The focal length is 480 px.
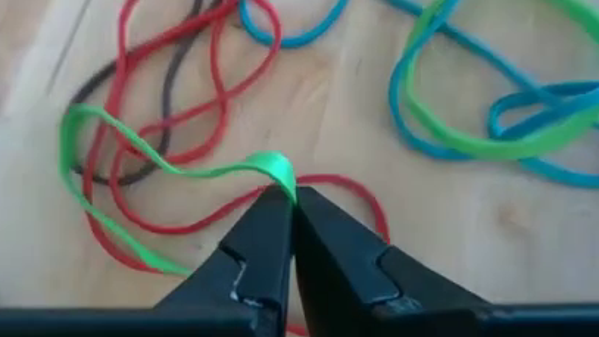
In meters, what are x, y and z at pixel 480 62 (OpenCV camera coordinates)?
(0.051, -0.030, 0.139)

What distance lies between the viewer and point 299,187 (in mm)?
106

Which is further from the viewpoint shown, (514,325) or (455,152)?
(455,152)

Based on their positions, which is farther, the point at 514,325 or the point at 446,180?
the point at 446,180

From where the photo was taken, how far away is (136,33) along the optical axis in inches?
5.33

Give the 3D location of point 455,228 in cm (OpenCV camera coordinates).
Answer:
(4.0, 1.5, 13.1)

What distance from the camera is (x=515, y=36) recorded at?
0.464ft

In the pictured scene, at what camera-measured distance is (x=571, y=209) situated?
13.3 cm

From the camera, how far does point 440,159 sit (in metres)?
0.133

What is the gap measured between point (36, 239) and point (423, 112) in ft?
0.356

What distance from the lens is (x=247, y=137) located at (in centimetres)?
13.2

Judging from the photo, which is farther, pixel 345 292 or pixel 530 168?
pixel 530 168

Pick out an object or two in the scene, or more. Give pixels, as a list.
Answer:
- green rubber band [172,168]

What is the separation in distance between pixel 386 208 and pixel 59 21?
0.109 m

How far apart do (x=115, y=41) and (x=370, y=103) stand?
76mm

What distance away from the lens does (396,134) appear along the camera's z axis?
134 millimetres

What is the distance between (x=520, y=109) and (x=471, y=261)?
44mm

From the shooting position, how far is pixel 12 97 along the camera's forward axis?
13.0cm
